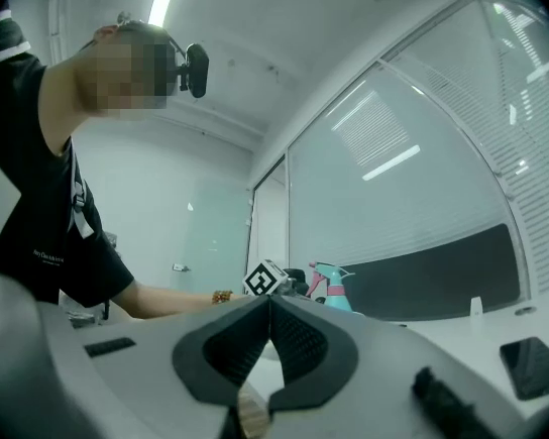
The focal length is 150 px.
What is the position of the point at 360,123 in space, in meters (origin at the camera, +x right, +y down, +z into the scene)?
(0.597, -0.661, 0.875)

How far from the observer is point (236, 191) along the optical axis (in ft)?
7.642

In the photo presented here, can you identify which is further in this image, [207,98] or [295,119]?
[207,98]

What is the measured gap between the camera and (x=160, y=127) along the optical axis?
6.474 feet

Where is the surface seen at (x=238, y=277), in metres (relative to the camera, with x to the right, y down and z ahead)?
(-0.471, 0.761, 1.902)

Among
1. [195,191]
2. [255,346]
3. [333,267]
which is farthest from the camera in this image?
[195,191]

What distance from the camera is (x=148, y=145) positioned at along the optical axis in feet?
5.866

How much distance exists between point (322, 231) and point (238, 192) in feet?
5.607

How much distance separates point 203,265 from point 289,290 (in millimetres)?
1771

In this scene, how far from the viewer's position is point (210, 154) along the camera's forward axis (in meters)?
2.318

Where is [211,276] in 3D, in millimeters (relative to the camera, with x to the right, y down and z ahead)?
(-785, 707, 1745)

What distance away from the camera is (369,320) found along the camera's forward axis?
0.209 ft

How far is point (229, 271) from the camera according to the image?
6.135 feet

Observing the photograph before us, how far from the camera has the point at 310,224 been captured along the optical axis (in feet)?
3.548

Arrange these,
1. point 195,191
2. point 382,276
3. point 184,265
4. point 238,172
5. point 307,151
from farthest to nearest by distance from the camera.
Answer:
point 238,172 → point 195,191 → point 184,265 → point 307,151 → point 382,276

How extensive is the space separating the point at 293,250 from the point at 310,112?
1.455 m

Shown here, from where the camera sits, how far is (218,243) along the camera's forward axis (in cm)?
192.7

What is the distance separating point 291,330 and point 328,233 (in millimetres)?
904

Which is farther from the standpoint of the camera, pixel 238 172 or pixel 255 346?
pixel 238 172

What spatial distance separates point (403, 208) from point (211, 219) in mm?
2021

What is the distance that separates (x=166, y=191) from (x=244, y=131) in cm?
181.7

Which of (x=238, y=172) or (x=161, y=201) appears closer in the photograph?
(x=161, y=201)

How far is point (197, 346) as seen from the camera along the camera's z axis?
4.6 cm
